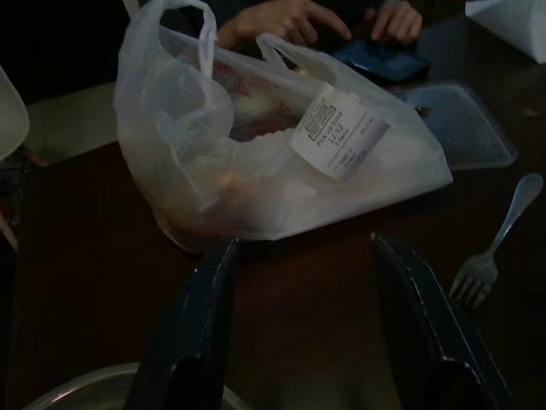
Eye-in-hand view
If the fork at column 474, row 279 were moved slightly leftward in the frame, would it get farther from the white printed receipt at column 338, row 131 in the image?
No
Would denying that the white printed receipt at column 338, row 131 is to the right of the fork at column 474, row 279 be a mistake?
No
